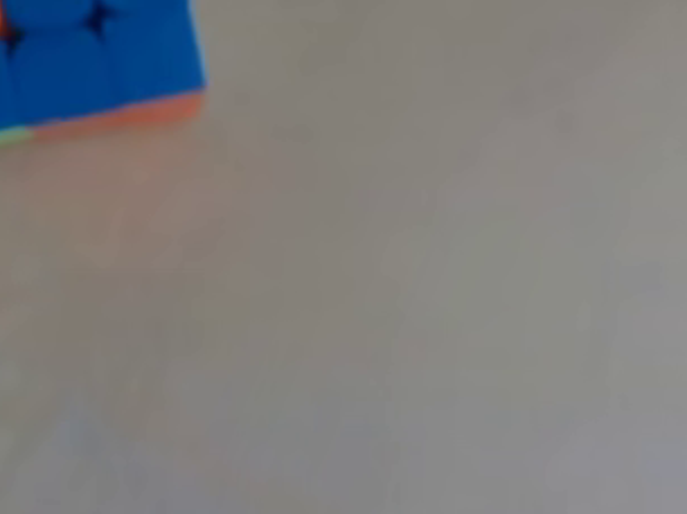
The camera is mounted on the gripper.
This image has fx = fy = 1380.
| the surface at (x=537, y=179) / the surface at (x=417, y=253) distance | 3.4 centimetres |
| depth at the surface at (x=273, y=348) | 33.8 centimetres |
| distance camera to the surface at (x=478, y=433) | 34.6 centimetres |
| the surface at (x=156, y=289) camera distance | 33.3 centimetres |
| distance camera to the surface at (x=537, y=179) | 34.6 centimetres |
| lens-to-surface at (x=417, y=253) distance | 34.2 centimetres |
| camera depth of the surface at (x=474, y=59) | 34.4 centimetres |
| the surface at (x=654, y=388) distance from viewpoint | 35.2 centimetres |
